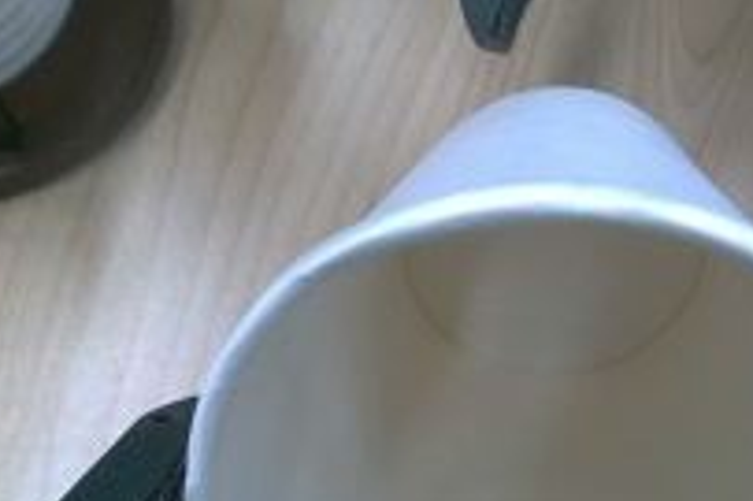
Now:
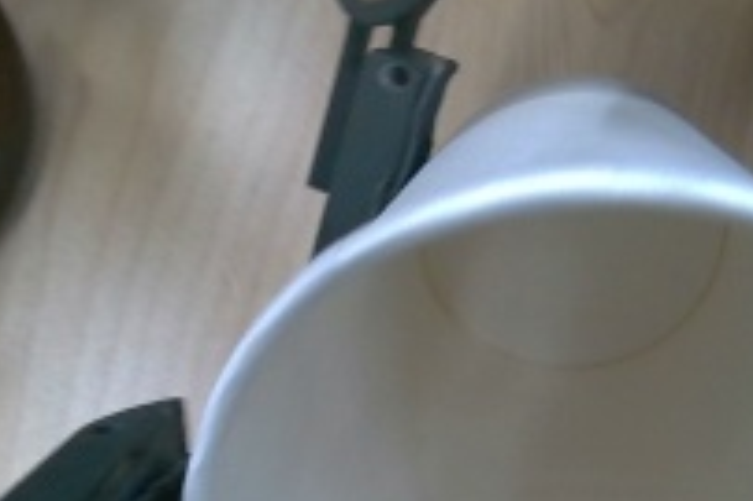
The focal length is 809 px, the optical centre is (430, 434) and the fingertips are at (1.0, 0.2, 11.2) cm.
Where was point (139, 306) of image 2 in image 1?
[262, 205]
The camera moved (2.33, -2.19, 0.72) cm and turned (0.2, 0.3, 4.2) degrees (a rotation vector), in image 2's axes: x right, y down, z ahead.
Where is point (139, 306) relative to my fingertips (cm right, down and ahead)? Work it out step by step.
In image 1: (262, 205)
Lens distortion: small
Without the rotation = (262, 205) rotated by (-0.2, -0.3, -4.2) degrees = (242, 221)
Disparity in x = 242 - 139 = 103 px
Pixels from centre = 242 - 430 = -188 px
Depth = (focal length * move right - pixels from centre * move ahead) / disparity = (809 * 2.33 - (-188) * 0.72) / 103 = (1884.97 - (-135.36)) / 103 = 2020.33 / 103 = 19.6 cm
Right of the camera = (x - centre x) * depth / focal length = (139 - 430) * 19.6 / 809 = -7.1 cm
Down from the camera = (y - centre y) * depth / focal length = (306 - 434) * 19.6 / 809 = -3.1 cm
Offset = (right, down, depth) - fingertips = (-7.1, -3.1, 19.6) - (1.0, 0.2, 11.2) = (-8.1, -3.3, 8.4) cm
Would the fingertips close on that exact spot? no
